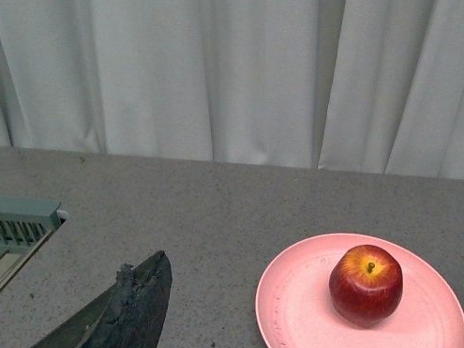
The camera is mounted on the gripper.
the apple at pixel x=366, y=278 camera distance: 38.4 centimeters
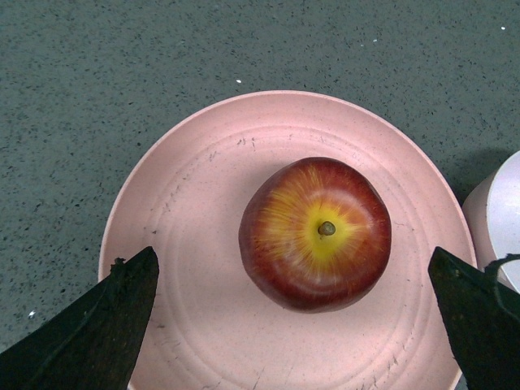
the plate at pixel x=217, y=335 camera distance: 19.8 centimeters
